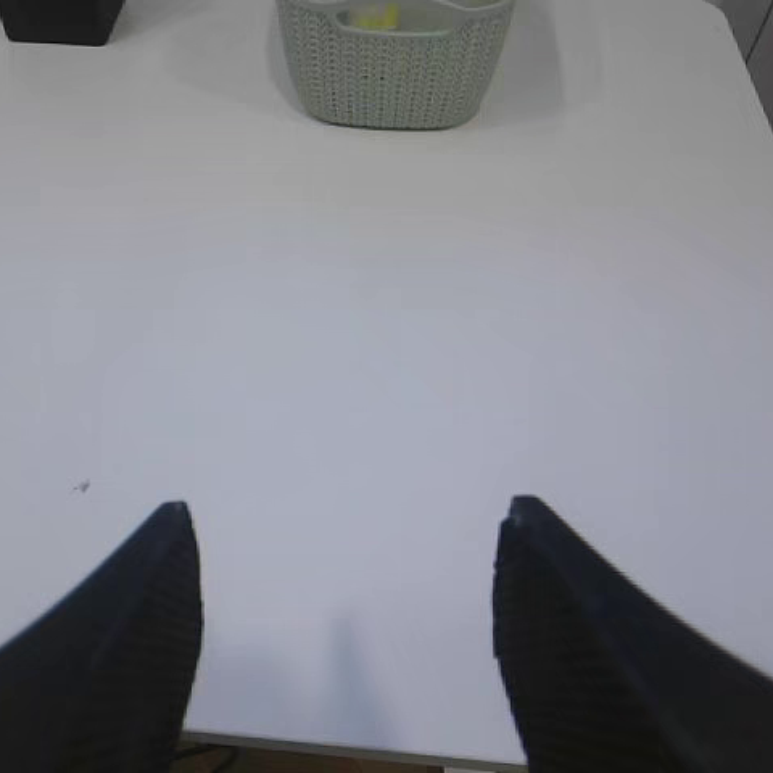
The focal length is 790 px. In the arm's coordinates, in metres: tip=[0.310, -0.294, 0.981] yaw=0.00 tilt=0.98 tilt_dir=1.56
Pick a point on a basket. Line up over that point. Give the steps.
Basket: at (372, 79)
Where the gripper would land: (323, 721)
Error right in the picture ~ 0.030 m
Error up in the picture ~ 0.367 m
Picture right, in the arm's axes = (cos(yaw), sin(yaw)) = (cos(0.00), sin(0.00)) = (1.000, 0.000)
Picture up, in the arm's axes = (-sin(yaw), cos(yaw)) = (0.000, 1.000)
Move = error right * picture right + error up * picture up = 0.030 * (1.000, 0.000) + 0.367 * (0.000, 1.000) = (0.030, 0.367) m
New position = tip + move = (0.310, -0.294) + (0.030, 0.367) = (0.340, 0.073) m
Distance to move = sqrt(0.030**2 + 0.367**2) = 0.368 m
Already lined up (within 0.02 m)? 0.368 >= 0.02, so no
